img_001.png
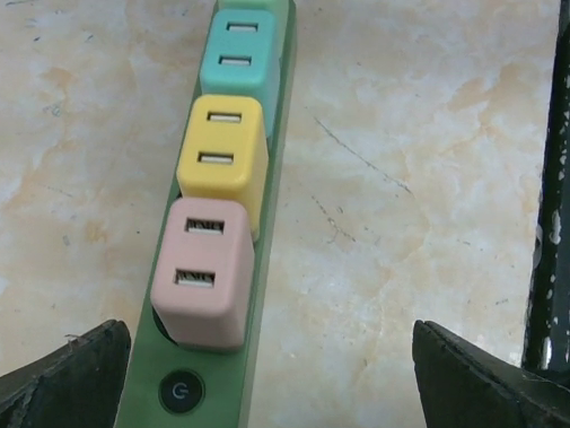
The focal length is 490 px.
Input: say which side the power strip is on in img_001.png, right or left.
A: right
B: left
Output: B
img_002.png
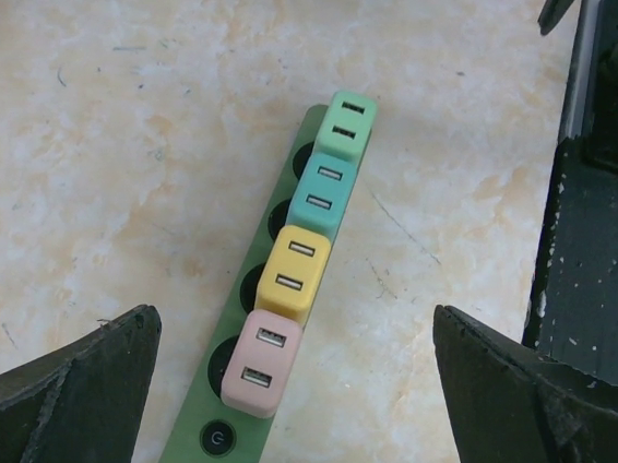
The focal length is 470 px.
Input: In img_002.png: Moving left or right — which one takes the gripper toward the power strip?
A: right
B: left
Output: B
